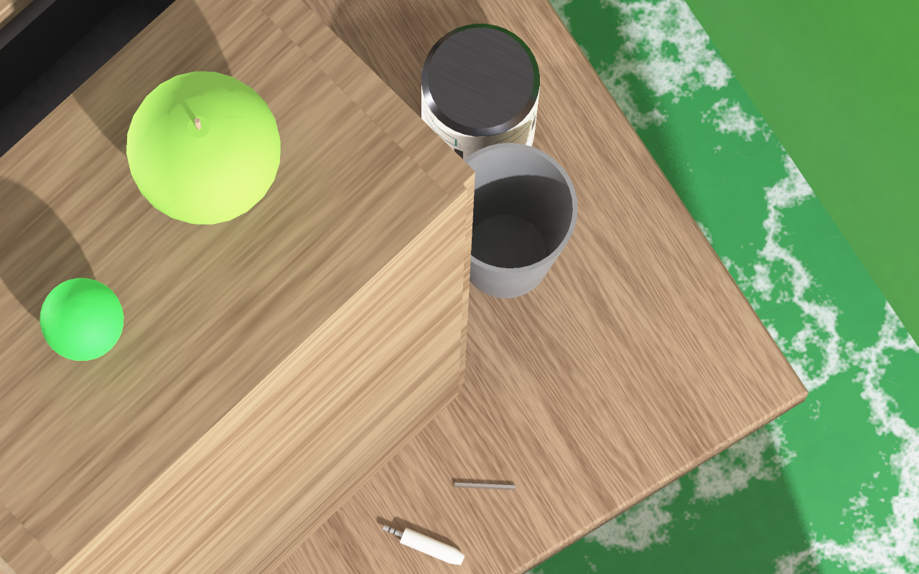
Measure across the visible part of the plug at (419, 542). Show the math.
True size ≈ 5.5 cm
Endpoints: (382, 526), (462, 560)
Size in the image = √((462 - 382)² + (560 - 526)²) = 87 px
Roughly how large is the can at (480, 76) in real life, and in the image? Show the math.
True size ≈ 7.8 cm
Endpoints: (480, 24), (480, 148)
Size in the image = 148 - 24 = 124 px
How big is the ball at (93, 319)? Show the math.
True size ≈ 3.9 cm
Endpoints: (40, 319), (123, 319)
Size in the image = 123 - 40 = 83 px
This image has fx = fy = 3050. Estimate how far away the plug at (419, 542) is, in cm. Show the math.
Depth = focal length × true size / size in the image = 3050 × 5.5 / 87 = 192.8 cm
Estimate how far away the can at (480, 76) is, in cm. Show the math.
Depth = focal length × true size / size in the image = 3050 × 7.8 / 124 = 191.9 cm
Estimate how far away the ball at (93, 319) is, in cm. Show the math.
Depth = focal length × true size / size in the image = 3050 × 3.9 / 83 = 143.3 cm
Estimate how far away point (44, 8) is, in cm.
155.8
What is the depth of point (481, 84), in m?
1.89
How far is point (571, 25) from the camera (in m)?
2.75
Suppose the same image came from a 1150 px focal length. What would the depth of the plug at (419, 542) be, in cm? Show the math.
Depth = focal length × true size / size in the image = 1150 × 5.5 / 87 = 72.7 cm
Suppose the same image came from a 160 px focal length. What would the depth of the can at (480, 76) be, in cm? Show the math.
Depth = focal length × true size / size in the image = 160 × 7.8 / 124 = 10.1 cm
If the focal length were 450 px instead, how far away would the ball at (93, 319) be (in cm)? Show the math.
Depth = focal length × true size / size in the image = 450 × 3.9 / 83 = 21.1 cm
